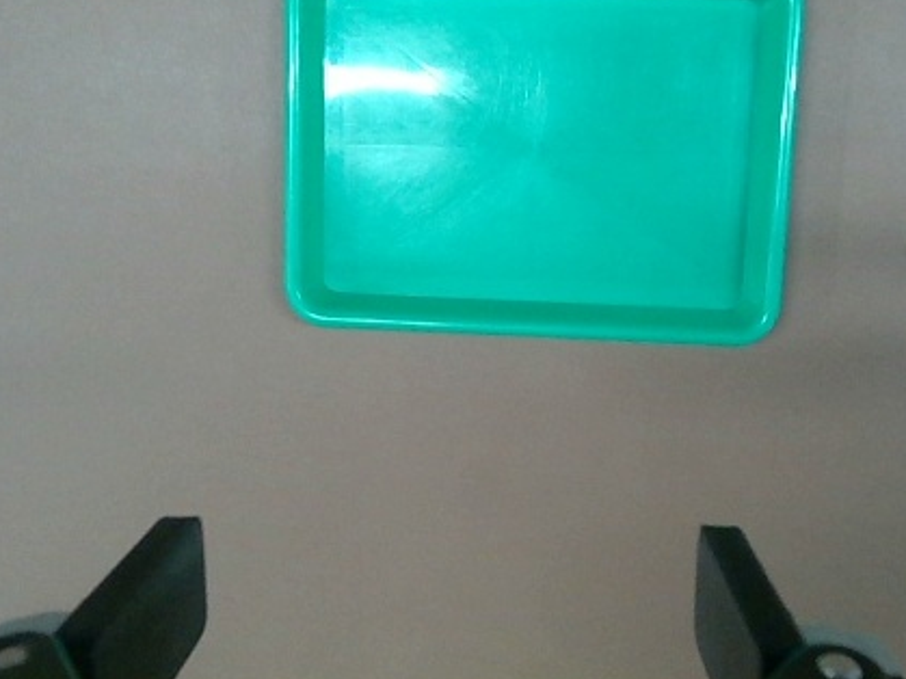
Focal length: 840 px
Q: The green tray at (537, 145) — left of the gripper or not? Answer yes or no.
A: no
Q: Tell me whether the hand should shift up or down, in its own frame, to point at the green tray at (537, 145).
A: up
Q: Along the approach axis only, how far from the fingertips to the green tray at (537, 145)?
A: 43cm
